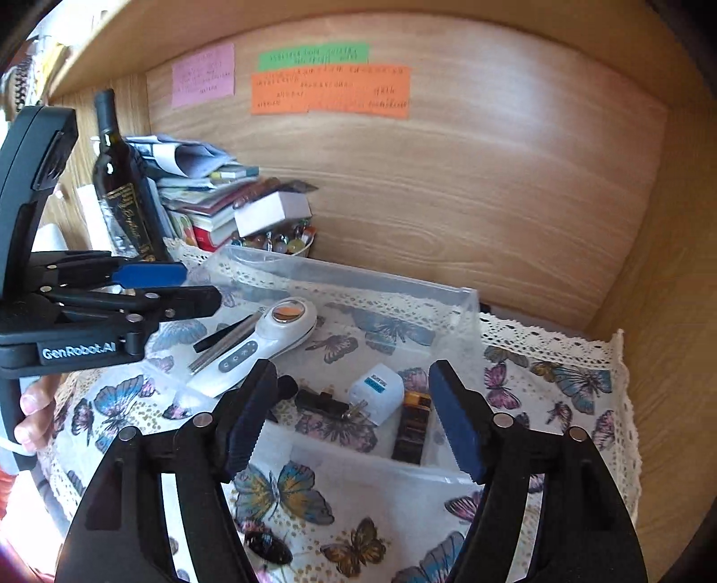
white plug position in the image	(376, 393)
